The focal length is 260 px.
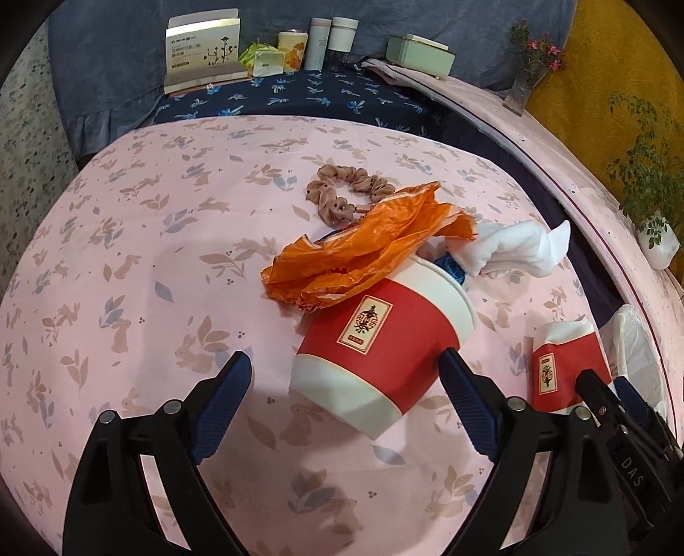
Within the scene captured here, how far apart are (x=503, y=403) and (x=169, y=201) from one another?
0.846 ft

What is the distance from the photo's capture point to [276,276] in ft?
0.394

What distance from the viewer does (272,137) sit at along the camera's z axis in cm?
25.8

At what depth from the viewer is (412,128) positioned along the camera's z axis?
0.594m

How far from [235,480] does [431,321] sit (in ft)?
0.408

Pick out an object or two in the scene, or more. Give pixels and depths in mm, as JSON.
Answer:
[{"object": "brown scrunchie", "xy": [342, 202], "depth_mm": 195}, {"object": "orange plastic bag", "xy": [364, 252], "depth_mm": 106}]

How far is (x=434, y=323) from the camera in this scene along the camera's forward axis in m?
0.117

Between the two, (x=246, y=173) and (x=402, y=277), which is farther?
(x=246, y=173)

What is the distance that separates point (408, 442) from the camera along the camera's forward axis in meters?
0.117

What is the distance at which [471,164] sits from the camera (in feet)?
1.052

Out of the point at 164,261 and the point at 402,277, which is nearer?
the point at 402,277

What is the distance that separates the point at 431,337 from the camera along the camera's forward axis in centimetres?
11.5

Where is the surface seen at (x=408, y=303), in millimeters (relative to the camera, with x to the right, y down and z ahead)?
(30, 12, 118)

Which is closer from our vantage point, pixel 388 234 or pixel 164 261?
pixel 388 234

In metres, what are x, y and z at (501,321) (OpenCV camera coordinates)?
(0.121, 0.034, 0.173)

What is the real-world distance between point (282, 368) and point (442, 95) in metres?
0.671

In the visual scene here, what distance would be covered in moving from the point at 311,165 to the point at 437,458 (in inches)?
9.95

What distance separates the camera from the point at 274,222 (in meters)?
0.185
